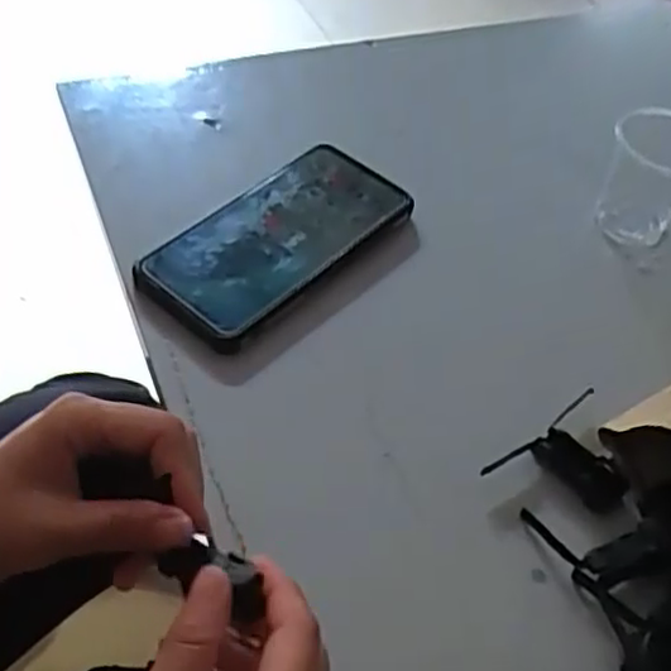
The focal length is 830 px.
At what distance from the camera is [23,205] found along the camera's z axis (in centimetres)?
92.4

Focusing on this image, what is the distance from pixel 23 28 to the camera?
710 mm

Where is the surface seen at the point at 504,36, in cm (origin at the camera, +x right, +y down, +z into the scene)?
(14.1, -25.1, 71.4)

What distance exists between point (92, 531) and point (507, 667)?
0.18 m

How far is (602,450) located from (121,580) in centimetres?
24.6

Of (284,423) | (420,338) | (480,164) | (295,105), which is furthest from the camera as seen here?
(480,164)

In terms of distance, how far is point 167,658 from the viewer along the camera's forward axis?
0.897 feet

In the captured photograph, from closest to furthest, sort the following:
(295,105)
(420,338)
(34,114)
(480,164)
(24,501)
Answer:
(24,501) < (420,338) < (295,105) < (34,114) < (480,164)

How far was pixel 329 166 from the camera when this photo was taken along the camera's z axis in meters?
0.53

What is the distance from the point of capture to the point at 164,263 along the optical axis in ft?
1.52

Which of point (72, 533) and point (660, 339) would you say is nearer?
point (72, 533)

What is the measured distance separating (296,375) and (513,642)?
169mm

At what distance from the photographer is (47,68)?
29.44 inches

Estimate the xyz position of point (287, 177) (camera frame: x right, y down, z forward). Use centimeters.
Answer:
(-3.0, -9.6, 50.8)

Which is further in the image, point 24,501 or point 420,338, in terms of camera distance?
point 420,338

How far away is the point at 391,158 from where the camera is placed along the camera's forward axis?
2.711 feet

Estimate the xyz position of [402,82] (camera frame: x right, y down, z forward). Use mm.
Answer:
(56, -216, 720)

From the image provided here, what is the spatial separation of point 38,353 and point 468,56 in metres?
0.70

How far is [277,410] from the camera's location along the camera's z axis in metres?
0.43

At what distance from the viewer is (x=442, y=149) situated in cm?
85.7

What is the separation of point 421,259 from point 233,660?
28.4 cm

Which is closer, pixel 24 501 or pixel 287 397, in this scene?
pixel 24 501

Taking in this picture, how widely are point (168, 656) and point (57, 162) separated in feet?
2.20
